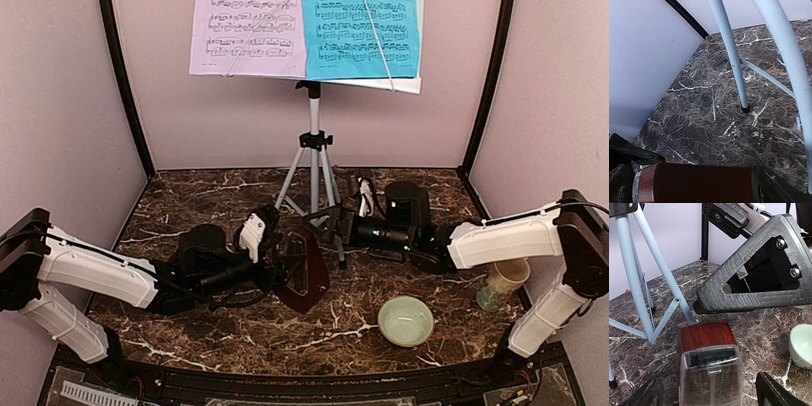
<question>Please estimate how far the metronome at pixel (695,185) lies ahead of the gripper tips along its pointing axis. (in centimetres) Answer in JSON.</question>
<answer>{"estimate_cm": 1.0}</answer>
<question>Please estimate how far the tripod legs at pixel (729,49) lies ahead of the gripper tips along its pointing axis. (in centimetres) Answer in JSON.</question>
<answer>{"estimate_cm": 12.1}</answer>
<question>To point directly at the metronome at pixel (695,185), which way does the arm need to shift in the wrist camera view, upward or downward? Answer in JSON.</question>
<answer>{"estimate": "down"}</answer>
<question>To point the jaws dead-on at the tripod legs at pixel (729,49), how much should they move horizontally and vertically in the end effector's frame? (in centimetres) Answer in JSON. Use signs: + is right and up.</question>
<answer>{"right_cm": 4.8, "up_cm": 6.6}</answer>
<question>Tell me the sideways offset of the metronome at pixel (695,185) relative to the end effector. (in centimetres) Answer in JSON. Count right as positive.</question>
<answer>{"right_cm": 0.4}</answer>
